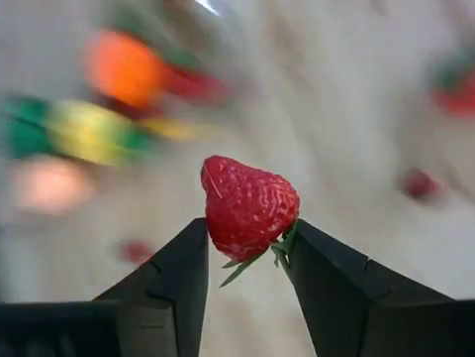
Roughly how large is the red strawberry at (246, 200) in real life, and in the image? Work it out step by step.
True span ≈ 2.9 cm
Edge pixels: (227, 256), (257, 169)
Span in pixels = √((257 - 227)² + (256 - 169)²) = 92 px
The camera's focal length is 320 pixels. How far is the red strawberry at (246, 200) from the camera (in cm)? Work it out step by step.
Distance = focal length × true span / span in pixels = 320 × 2.9 / 92 = 10.1 cm
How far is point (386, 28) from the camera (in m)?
0.226
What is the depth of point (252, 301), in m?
0.261
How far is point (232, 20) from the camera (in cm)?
26.3
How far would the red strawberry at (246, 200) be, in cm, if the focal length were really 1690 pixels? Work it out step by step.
Distance = focal length × true span / span in pixels = 1690 × 2.9 / 92 = 53.3 cm
